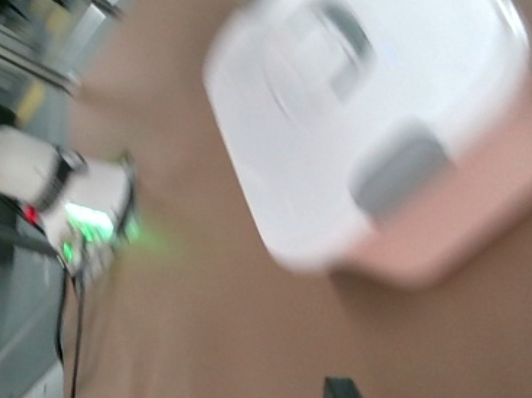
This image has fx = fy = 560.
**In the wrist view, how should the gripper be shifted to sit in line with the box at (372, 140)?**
132 millimetres right and 64 millimetres up, roughly.

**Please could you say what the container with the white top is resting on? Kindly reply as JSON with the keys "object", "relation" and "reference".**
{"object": "container with a white top", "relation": "on", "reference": "brown surface"}

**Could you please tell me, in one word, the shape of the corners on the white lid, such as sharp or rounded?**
Rounded

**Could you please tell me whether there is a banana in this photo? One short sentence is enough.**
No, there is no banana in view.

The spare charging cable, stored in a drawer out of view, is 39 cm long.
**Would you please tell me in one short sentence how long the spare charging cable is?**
The spare charging cable is 39 cm long.

